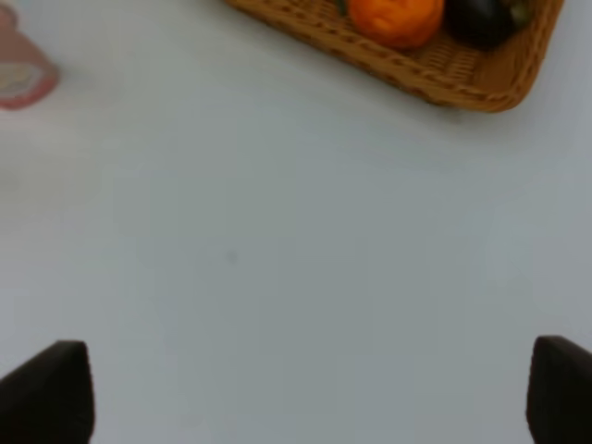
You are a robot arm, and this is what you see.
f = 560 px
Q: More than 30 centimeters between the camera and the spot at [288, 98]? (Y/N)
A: Y
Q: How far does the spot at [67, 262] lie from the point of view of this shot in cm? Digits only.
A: 41
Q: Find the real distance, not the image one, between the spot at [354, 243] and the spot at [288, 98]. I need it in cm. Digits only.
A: 13
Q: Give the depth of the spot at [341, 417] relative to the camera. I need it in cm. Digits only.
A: 40
